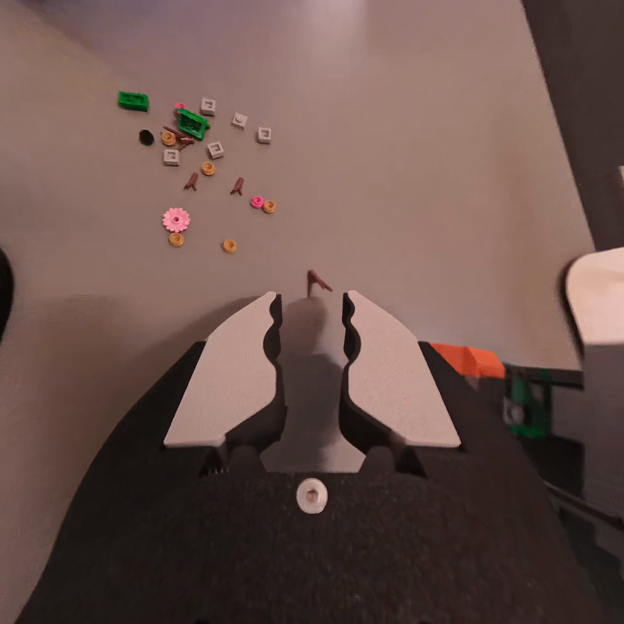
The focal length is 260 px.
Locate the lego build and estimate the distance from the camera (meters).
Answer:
(526, 405), 0.095 meters

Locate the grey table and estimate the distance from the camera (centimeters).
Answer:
(388, 141), 19.0 centimeters

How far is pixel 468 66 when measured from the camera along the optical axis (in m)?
0.210

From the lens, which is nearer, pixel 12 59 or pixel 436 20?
pixel 12 59

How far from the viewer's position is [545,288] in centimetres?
18.9

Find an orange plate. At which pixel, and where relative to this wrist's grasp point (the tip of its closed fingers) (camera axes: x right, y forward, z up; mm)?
[473, 359], offset (84, -7, -34)

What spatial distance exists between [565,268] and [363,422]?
0.223 m

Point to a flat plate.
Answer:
(133, 101)

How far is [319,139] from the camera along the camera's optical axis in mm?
183

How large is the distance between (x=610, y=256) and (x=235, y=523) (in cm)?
29.1

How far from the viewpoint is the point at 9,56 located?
0.528 feet

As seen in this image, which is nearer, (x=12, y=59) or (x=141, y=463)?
(x=141, y=463)

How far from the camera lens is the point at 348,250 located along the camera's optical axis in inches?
6.83

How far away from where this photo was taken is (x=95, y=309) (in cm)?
14.7

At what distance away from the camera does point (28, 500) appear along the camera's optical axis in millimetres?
130

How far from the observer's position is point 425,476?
56 millimetres

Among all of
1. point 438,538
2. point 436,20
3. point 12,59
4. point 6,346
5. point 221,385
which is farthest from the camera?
point 436,20

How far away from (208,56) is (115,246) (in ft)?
0.481

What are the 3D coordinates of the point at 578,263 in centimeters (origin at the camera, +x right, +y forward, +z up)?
(19.4, 19.1, 3.6)

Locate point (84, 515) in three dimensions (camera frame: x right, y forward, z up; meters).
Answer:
(-0.044, 0.050, -0.039)

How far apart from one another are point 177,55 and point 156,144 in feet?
0.225
